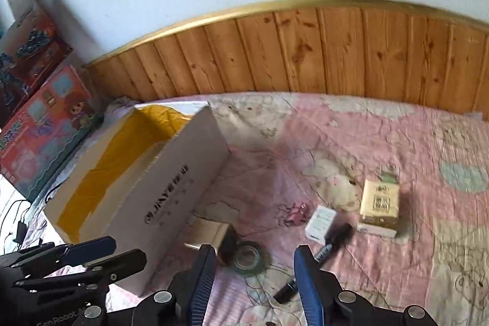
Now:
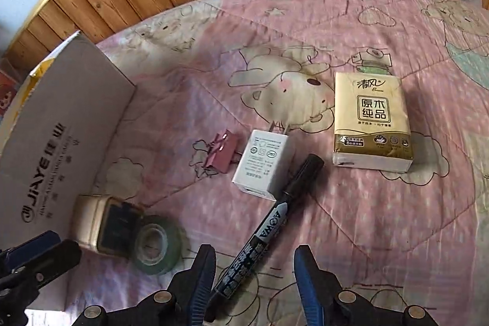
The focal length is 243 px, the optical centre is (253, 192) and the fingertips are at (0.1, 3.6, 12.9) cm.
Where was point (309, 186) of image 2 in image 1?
[342, 238]
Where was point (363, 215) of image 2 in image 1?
[368, 256]
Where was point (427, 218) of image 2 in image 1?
[402, 261]
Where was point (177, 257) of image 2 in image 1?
[261, 267]
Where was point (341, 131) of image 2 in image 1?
[363, 212]
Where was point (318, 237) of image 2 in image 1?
[344, 264]
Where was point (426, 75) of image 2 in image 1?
[419, 183]
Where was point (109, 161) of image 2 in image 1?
[207, 201]
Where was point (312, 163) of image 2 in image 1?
[346, 227]
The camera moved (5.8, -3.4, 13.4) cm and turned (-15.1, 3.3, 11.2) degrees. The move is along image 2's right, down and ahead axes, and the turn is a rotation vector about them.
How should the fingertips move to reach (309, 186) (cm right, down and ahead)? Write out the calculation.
In image 1: (342, 238)
Lens distortion: too large to triangulate
Depth ≈ 15.1 cm
Right of the camera = (x − centre x) × depth ÷ focal length = (309 − 253) × 15.1 ÷ 243 = 3.5 cm
Down from the camera = (y − centre y) × depth ÷ focal length = (186 − 192) × 15.1 ÷ 243 = -0.4 cm
From the fingertips = (right, down, depth) − fingertips = (3.5, -0.4, 15.1) − (0.1, 3.6, 12.9) = (3.4, -4.0, 2.2) cm
Between the fingers? no
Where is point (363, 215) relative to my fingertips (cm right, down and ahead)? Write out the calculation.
In image 1: (368, 256)
Lens distortion: too large to triangulate
Depth ≈ 13.7 cm
Right of the camera ≈ 6.7 cm
Down from the camera ≈ 1.4 cm
From the fingertips = (right, down, depth) − fingertips = (6.7, 1.4, 13.7) − (0.1, 3.6, 12.9) = (6.6, -2.2, 0.8) cm
Between the fingers? no
